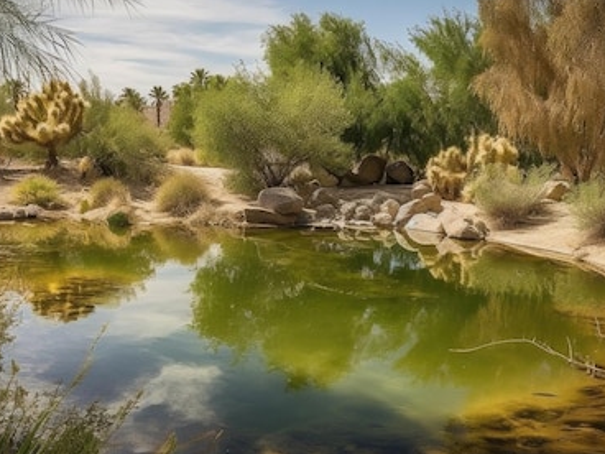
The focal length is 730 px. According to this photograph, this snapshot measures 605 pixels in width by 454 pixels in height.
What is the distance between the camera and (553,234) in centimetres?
1970

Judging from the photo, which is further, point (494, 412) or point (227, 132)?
point (227, 132)

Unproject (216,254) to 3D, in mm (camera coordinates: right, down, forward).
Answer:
(-2090, 657, 17410)

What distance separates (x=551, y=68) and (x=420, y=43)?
8.15m

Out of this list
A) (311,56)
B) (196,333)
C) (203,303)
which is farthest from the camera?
(311,56)

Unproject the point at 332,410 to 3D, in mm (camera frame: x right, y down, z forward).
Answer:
(315, 1912, 7500)

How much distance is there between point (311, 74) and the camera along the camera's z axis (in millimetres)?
28117

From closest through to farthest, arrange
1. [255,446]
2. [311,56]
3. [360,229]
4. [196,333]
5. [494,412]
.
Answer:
[255,446]
[494,412]
[196,333]
[360,229]
[311,56]

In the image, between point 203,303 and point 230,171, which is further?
point 230,171

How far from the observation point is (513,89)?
932 inches

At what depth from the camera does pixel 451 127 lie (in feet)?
98.1

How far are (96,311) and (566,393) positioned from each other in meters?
6.92

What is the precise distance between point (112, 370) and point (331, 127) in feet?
62.1

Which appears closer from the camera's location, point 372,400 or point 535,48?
point 372,400

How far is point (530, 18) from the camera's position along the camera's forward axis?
23.9 m

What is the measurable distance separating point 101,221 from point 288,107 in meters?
7.56

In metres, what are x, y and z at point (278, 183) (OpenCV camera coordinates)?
(-0.86, -1.53, 25.75)

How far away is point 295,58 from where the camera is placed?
106ft

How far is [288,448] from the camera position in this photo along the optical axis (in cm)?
647

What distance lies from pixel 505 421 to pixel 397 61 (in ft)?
87.6

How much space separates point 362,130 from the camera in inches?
1189

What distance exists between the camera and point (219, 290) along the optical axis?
1350 centimetres

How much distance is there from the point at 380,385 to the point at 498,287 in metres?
6.59
